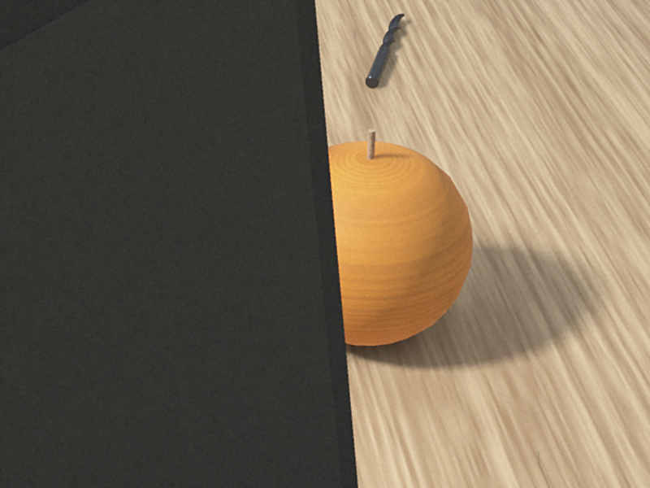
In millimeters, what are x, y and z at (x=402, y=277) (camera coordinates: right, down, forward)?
(25, 11, 485)

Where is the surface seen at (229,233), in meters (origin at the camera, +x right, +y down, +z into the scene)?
(-0.020, -0.002, 0.317)

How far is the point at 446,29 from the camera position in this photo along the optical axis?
742 mm

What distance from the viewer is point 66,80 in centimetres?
26.1

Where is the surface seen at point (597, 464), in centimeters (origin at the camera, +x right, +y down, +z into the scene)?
(8.5, 6.8, 47.2)

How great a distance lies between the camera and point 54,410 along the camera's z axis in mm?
275

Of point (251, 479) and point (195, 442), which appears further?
point (251, 479)

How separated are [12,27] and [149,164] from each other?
4.8 centimetres

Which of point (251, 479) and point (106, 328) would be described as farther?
point (251, 479)

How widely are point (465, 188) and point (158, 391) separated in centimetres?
32.6

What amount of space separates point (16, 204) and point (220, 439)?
9.3 centimetres

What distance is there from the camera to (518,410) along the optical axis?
0.494 m

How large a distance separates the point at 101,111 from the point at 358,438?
0.231m

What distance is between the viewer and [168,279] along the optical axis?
30.1cm

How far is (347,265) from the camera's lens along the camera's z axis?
48.3cm

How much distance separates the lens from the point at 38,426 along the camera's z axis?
0.272 metres

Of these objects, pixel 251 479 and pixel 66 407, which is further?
pixel 251 479

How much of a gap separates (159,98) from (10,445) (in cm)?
7.0

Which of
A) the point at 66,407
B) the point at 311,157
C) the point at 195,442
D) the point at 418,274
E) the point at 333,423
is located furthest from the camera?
the point at 418,274

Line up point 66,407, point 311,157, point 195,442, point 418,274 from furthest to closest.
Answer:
point 418,274, point 311,157, point 195,442, point 66,407

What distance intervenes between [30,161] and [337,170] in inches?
9.61

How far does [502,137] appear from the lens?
0.651m

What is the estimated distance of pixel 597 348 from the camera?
1.717 ft
